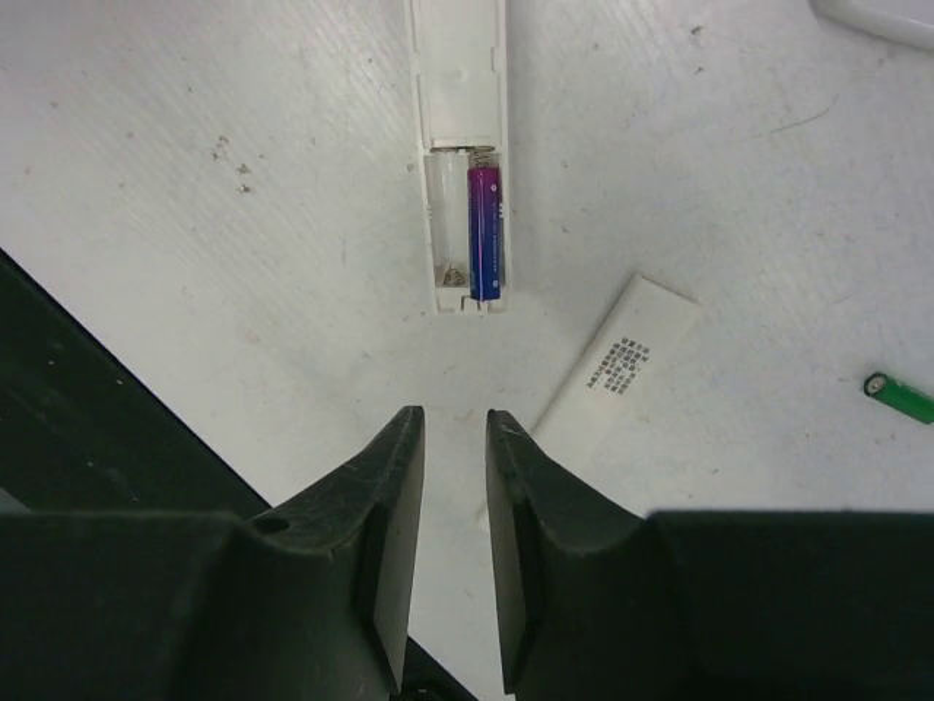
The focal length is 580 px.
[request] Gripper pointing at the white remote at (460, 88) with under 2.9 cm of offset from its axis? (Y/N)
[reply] N
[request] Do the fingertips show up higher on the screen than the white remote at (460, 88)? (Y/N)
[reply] N
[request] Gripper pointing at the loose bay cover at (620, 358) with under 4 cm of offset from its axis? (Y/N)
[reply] N
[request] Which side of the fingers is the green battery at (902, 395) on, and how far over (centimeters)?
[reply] right by 16.9 cm
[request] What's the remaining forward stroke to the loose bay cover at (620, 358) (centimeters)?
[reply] about 6.1 cm
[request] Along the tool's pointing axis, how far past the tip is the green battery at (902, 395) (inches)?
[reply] about 1.7 in
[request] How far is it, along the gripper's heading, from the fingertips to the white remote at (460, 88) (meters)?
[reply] about 0.086 m
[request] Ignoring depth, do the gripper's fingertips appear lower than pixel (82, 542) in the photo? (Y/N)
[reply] N
